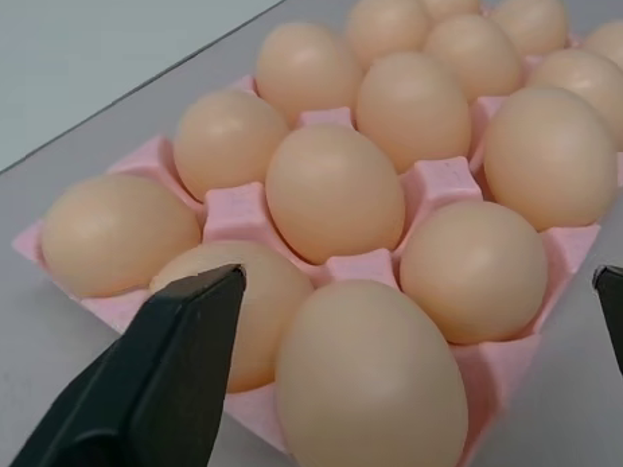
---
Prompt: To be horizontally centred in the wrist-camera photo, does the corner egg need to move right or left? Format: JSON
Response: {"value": "left"}

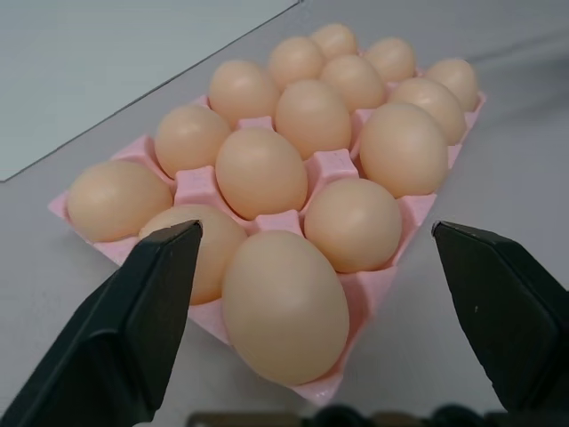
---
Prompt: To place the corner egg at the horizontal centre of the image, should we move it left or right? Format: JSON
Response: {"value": "left"}

